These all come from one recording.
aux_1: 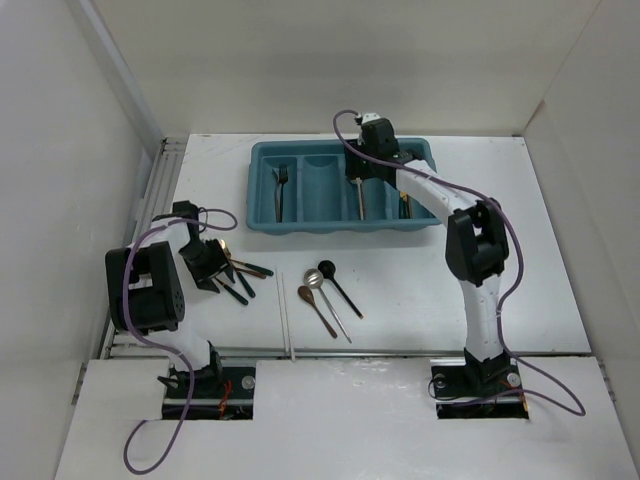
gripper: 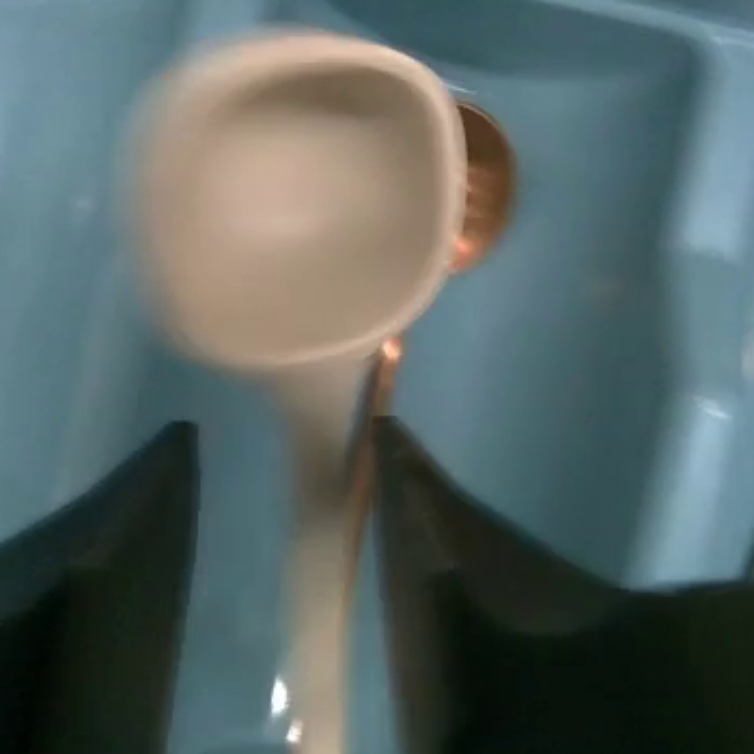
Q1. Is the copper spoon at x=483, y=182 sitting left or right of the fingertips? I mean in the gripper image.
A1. right

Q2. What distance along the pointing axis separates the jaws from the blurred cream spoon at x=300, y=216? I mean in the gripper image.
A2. 33mm

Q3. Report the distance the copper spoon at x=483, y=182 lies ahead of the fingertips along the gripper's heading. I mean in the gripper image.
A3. 92mm

